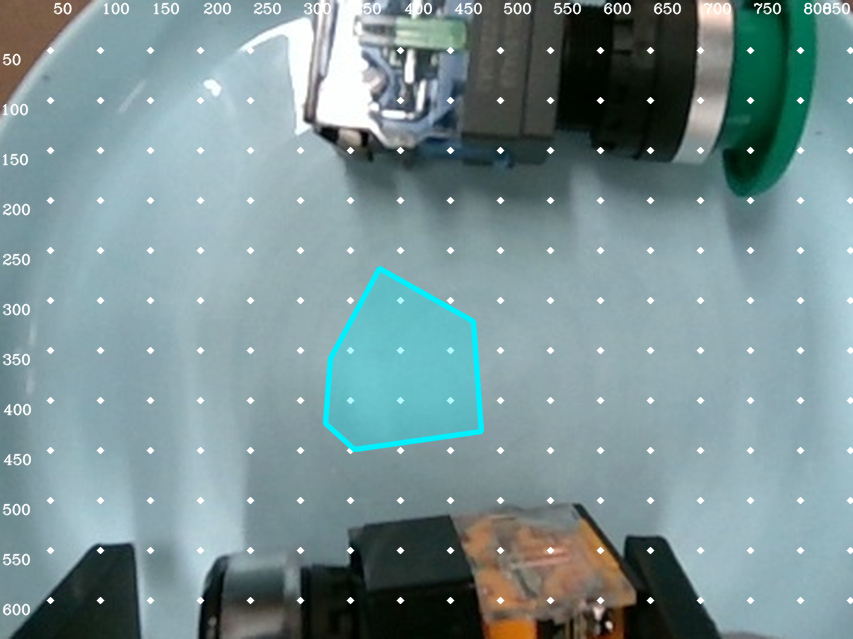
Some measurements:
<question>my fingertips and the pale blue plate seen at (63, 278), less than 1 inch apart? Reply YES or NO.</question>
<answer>NO</answer>
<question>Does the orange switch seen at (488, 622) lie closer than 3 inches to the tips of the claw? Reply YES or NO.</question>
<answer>YES</answer>
